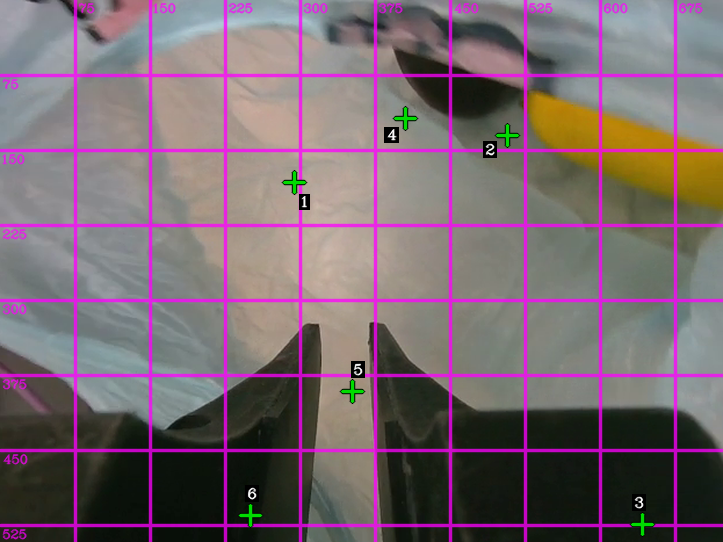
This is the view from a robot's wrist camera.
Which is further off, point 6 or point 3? The more distant is point 6.
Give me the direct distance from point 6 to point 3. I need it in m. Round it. Just about 0.05 metres.
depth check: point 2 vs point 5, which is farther Point 5 is further away.
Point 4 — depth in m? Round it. About 0.26 metres.
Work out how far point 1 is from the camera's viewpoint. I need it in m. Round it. I'd say 0.31 metres.
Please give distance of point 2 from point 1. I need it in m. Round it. Close to 0.15 metres.
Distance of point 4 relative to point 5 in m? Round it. Close to 0.16 metres.
